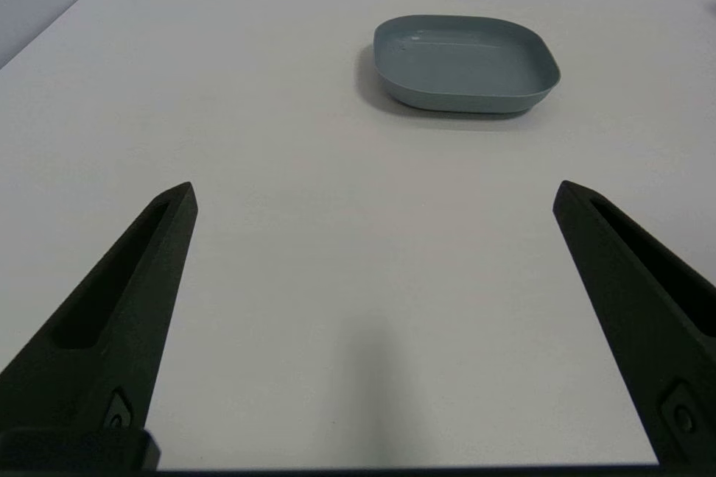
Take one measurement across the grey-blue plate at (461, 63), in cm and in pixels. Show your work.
Physical size ≈ 13.9 cm
Opposite edges: (375, 60), (557, 68)
Apparent size = sqrt((557 - 375)^2 + (68 - 60)^2) = 182 px
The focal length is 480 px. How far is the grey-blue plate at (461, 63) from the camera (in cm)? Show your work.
Depth = focal length * physical size / apparent size = 480 * 13.9 / 182 = 36.7 cm
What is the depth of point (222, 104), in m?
0.353
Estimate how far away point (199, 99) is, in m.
0.358
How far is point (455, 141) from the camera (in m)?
0.316
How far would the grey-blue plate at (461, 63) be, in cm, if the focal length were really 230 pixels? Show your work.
Depth = focal length * physical size / apparent size = 230 * 13.9 / 182 = 17.6 cm
